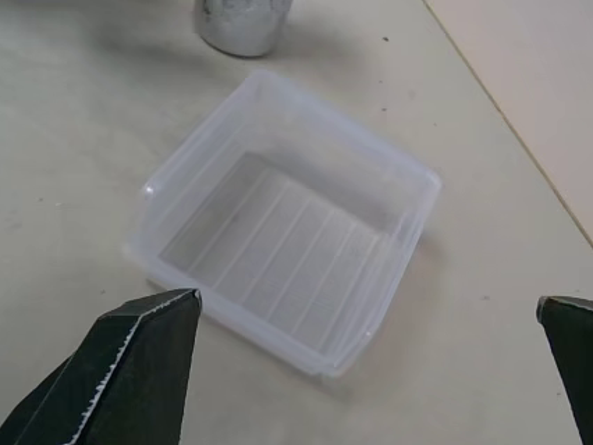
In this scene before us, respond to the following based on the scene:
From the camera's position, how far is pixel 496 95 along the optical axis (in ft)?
1.297

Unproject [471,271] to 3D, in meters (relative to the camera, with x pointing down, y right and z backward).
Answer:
(0.026, 0.093, -0.286)

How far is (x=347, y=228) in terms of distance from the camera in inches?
10.89

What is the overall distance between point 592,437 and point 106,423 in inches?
2.83

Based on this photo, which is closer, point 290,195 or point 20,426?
point 20,426

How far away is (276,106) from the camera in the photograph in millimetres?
279

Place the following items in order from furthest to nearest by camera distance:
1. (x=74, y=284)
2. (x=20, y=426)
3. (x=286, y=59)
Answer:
(x=286, y=59)
(x=74, y=284)
(x=20, y=426)

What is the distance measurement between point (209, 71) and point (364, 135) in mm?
96

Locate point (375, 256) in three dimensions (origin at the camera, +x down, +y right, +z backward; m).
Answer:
(0.017, 0.039, -0.270)

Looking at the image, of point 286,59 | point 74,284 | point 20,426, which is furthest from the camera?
point 286,59

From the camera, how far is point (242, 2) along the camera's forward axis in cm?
29.9

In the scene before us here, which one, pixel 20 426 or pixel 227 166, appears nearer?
pixel 20 426

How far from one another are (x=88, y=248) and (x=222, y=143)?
3.02 inches

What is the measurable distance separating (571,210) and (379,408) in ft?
0.685

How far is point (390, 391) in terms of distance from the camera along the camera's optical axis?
229mm

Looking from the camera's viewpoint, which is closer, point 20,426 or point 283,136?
point 20,426

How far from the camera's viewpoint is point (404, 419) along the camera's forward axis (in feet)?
0.733

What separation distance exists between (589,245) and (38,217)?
12.11 inches

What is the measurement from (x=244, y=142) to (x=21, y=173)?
0.100 metres

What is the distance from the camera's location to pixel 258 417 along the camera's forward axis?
20.6 cm

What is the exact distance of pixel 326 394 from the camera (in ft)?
0.723

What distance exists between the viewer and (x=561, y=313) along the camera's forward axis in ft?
0.307

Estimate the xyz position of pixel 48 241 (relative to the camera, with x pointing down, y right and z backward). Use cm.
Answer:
(0.8, -9.8, -22.2)
